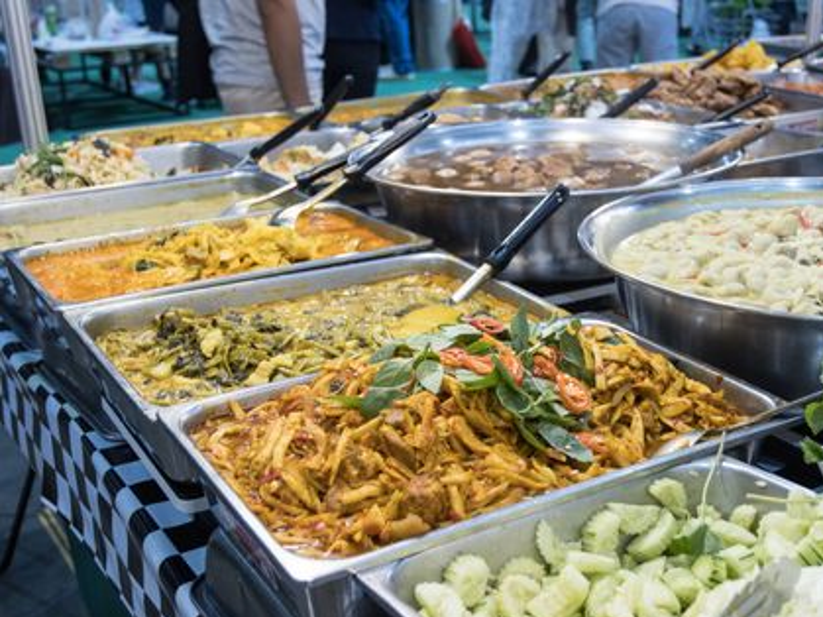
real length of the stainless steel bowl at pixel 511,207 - 41 cm.
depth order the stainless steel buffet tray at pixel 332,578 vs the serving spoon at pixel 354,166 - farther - The serving spoon.
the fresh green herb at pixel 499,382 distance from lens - 137 cm.
